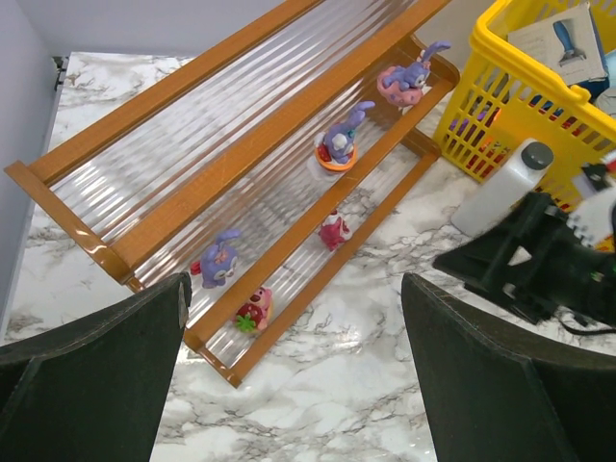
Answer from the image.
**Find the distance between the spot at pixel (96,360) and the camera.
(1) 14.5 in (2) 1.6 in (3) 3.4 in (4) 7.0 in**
3

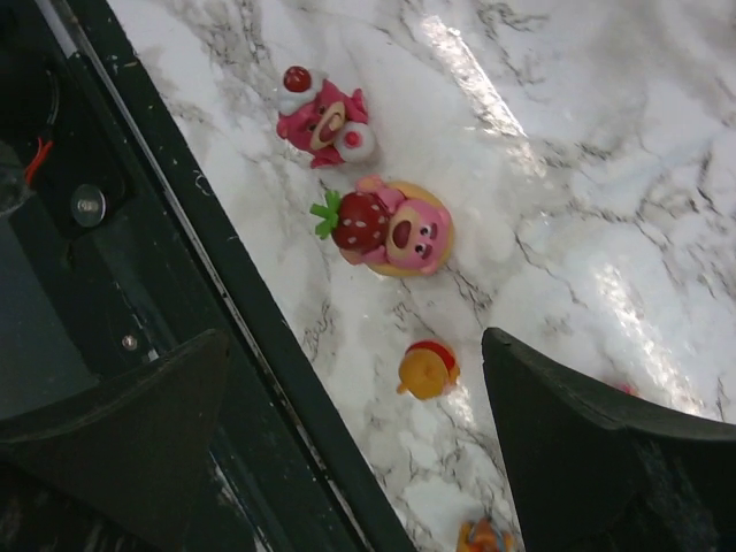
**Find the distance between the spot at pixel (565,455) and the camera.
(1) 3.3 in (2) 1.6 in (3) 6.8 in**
1

